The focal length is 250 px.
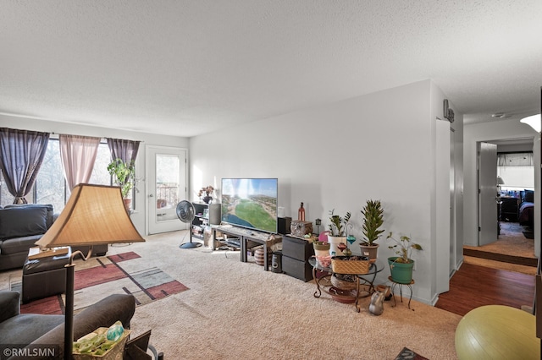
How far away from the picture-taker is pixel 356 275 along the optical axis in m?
2.71

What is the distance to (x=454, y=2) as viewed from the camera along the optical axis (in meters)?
1.57

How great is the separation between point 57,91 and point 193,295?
3.10 meters

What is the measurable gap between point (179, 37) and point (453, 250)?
437 centimetres

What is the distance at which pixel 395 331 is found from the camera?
7.52 feet

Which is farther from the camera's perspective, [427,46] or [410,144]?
[410,144]

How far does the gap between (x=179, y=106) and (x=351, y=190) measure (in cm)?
287

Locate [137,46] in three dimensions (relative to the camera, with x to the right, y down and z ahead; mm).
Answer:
(-1110, -1117, 2119)

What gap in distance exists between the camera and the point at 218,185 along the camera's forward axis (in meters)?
5.92

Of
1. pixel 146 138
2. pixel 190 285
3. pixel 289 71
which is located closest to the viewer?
pixel 289 71

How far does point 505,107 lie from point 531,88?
97 centimetres

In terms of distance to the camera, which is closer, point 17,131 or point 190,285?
point 190,285

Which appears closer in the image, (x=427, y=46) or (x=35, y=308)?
(x=427, y=46)

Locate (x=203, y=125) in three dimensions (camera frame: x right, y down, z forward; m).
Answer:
(-1.41, -1.14, 5.33)

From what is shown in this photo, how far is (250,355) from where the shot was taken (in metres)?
1.99

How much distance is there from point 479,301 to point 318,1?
11.5 feet

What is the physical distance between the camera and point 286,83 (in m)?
2.96

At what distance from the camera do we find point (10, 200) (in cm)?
460

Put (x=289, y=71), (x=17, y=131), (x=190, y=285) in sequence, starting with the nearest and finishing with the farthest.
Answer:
(x=289, y=71)
(x=190, y=285)
(x=17, y=131)

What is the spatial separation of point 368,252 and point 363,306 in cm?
58

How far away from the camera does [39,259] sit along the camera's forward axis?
3.04 m

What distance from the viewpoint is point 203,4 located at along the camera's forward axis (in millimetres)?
1606

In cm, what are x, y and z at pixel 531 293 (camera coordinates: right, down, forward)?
(319, 139, 312)
